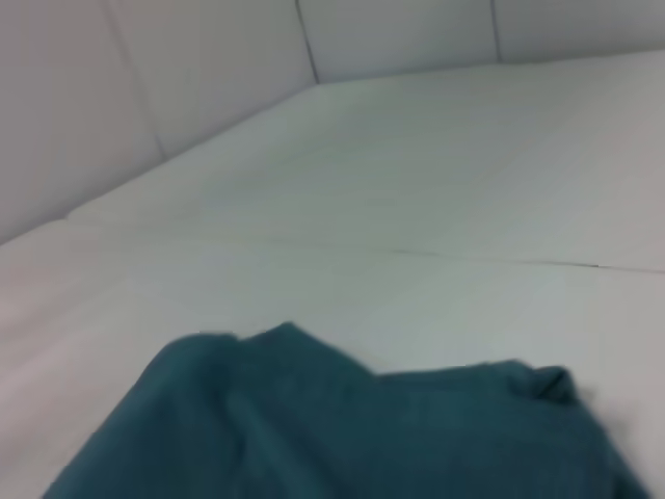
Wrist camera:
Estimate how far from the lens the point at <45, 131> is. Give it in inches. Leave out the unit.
34.8

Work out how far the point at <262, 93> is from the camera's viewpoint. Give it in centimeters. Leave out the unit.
117.2

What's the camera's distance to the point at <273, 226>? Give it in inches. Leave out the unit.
25.7

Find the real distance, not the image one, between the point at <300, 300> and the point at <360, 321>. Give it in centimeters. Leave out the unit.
6.9

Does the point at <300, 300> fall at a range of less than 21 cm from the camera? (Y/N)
N

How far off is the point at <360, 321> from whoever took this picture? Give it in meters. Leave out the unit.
0.441

